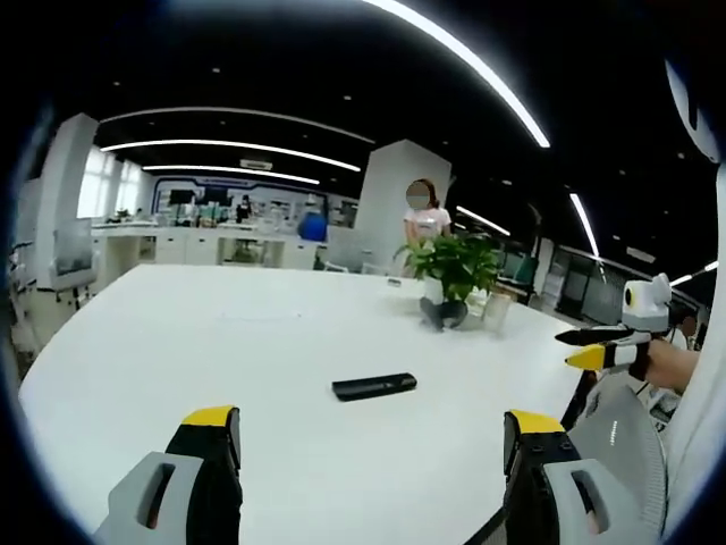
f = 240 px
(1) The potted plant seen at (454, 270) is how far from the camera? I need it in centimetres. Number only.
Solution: 76.1
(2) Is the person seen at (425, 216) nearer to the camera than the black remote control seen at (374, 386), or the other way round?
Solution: black remote control
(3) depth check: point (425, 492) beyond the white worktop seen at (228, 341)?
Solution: no
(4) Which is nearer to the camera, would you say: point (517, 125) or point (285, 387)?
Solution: point (285, 387)
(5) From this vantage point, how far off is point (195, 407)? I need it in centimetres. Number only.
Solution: 23.4
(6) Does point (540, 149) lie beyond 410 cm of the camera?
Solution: no
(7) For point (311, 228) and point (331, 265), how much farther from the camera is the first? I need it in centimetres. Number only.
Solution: 66.2
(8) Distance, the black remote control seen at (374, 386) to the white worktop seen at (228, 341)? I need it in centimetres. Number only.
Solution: 30.3
